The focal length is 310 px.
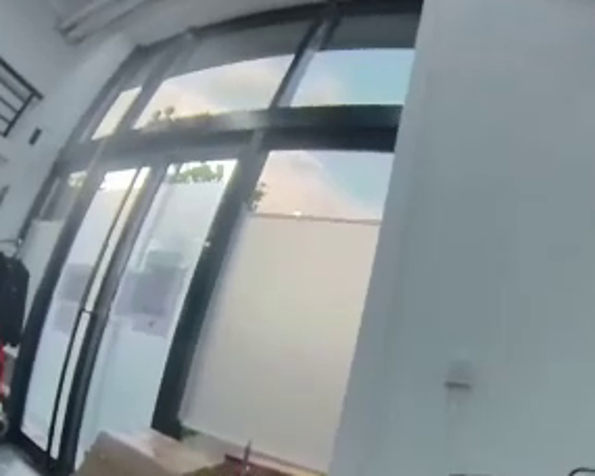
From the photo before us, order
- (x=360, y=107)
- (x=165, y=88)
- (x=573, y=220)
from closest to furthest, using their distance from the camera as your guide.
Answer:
1. (x=573, y=220)
2. (x=360, y=107)
3. (x=165, y=88)

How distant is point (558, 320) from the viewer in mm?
836

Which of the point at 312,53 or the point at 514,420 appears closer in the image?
the point at 514,420

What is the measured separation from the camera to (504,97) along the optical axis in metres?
1.353

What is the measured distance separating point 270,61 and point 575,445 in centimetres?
322.3

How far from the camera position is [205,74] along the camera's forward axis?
298.0 centimetres

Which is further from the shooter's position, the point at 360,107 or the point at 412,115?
the point at 360,107

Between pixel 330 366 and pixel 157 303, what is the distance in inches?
42.96

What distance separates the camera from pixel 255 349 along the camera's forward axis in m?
1.486

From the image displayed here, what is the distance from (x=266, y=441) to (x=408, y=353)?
810 mm

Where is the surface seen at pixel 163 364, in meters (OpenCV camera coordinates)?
(-0.746, 0.648, 1.595)

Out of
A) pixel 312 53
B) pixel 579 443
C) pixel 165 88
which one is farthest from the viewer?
pixel 165 88

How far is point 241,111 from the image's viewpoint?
88.13 inches

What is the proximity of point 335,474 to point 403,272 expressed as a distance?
746mm

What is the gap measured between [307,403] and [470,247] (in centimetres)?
95.7

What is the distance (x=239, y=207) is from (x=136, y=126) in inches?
67.04

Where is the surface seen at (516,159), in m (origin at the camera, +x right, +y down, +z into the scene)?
(0.903, -0.379, 1.172)

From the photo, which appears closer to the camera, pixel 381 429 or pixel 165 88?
pixel 381 429

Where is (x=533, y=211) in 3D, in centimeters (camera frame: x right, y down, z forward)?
(90.0, -14.6, 104.5)

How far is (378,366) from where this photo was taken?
3.135 ft

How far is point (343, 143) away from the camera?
6.355 feet

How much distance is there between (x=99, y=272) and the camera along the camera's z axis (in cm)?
204.5

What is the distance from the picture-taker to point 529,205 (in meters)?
1.062
